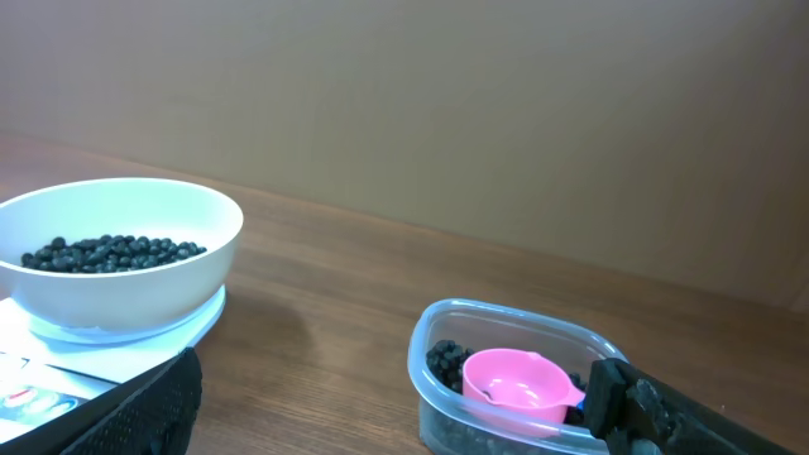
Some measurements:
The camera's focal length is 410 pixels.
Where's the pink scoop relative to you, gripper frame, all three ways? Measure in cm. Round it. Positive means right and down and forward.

(9, 16, 16)

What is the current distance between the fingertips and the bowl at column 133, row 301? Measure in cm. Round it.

24

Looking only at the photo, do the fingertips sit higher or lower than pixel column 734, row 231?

lower

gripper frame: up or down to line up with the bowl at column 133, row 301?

down

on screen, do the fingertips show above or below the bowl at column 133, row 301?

below

